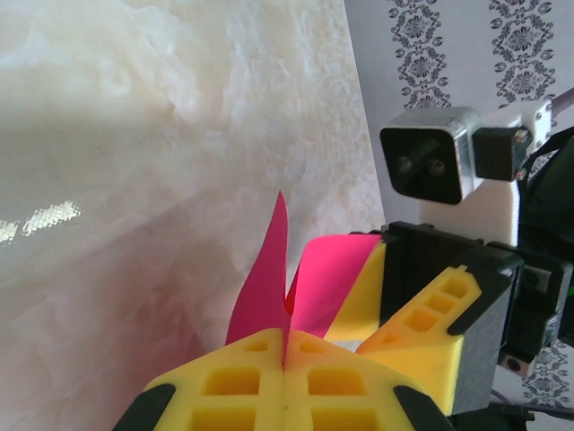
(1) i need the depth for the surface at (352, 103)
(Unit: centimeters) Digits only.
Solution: 44.2
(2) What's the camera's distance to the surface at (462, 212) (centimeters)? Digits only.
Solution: 17.4
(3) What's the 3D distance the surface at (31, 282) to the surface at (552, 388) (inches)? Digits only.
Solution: 32.8
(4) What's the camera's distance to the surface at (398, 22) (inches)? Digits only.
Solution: 21.0
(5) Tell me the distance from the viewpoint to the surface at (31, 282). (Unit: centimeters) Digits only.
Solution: 10.9
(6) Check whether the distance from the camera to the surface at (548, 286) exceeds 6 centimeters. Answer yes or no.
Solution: yes
